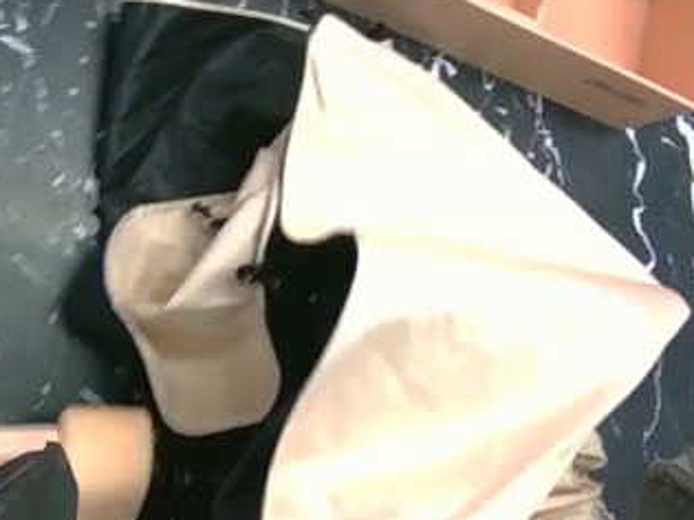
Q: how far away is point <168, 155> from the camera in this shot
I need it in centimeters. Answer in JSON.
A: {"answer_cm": 30.2}
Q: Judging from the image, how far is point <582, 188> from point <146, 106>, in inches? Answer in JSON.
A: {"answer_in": 7.2}
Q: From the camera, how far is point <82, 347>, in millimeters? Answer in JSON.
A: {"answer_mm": 293}
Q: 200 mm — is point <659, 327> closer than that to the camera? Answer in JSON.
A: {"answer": false}
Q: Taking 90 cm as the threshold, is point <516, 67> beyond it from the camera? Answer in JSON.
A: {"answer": false}
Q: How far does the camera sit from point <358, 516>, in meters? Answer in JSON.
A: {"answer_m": 0.217}
